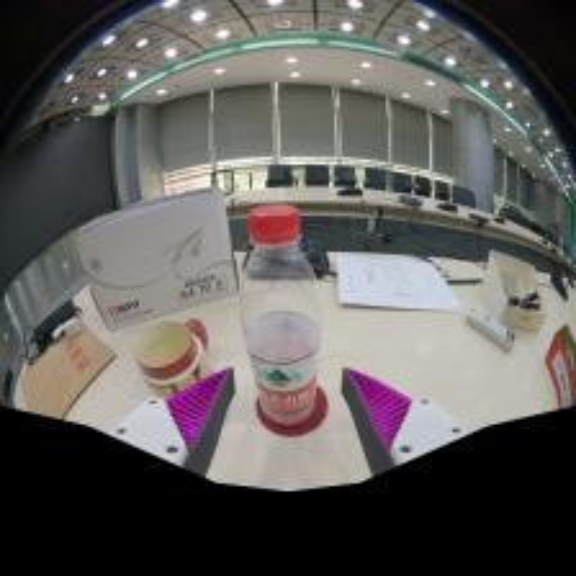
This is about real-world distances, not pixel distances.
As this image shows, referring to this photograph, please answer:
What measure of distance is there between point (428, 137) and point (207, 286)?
6.465 m

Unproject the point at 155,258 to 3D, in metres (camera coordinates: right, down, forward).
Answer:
(-0.240, -0.051, 0.350)

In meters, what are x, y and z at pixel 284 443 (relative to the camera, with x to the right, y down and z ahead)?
(-0.006, 0.177, 0.208)

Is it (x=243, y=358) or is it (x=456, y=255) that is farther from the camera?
(x=456, y=255)

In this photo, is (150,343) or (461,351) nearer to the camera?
(150,343)

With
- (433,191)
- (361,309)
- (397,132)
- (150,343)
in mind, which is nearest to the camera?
(150,343)

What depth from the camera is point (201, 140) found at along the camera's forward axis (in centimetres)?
386.9

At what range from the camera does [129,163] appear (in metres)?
3.035

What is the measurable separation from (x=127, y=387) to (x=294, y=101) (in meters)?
5.361

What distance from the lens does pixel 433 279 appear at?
0.489 metres

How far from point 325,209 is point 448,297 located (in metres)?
1.275

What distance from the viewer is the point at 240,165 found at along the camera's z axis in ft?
14.167

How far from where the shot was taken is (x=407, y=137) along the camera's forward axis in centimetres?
401.6

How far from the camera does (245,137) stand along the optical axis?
3977 millimetres

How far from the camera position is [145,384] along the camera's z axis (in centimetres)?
26.6

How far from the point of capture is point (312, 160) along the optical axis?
4.395 m

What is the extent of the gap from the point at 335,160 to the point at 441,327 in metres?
5.053

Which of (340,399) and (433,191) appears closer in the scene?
(340,399)

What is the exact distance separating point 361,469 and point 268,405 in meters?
0.130

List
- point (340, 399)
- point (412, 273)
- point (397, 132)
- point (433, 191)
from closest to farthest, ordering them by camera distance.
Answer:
point (340, 399)
point (412, 273)
point (397, 132)
point (433, 191)

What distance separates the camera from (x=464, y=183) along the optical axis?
2884 mm

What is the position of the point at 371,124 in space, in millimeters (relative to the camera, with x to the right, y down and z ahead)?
(1906, -3760, 3911)

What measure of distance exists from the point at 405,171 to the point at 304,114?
2793 millimetres
